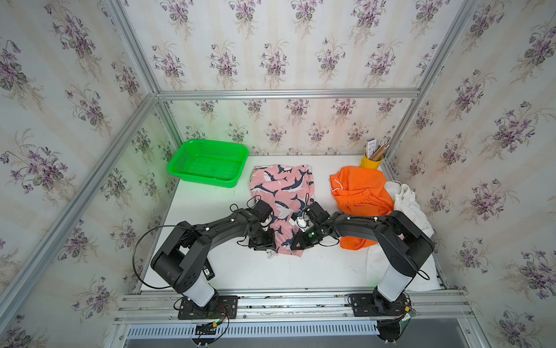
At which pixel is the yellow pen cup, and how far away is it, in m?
(365, 162), 1.083 m
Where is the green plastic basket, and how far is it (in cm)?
(214, 163), 118.7 cm
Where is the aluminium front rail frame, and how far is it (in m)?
(146, 317), 0.730 m
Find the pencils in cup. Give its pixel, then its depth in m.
(374, 151), 1.090 m
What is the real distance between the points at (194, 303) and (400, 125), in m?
1.19
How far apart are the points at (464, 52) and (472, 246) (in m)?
0.70
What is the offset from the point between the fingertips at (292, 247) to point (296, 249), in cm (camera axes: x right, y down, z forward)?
1.6, -0.7, -3.6
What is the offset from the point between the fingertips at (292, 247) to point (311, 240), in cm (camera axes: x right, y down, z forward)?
6.6, -5.5, -8.1
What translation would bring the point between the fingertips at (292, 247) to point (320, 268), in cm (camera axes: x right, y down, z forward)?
10.9, 7.1, -3.6
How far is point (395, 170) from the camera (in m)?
1.21
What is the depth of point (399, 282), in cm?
55.8
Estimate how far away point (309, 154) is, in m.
1.27
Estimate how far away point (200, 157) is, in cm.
121.1
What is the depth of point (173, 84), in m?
0.95
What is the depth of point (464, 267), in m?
0.78
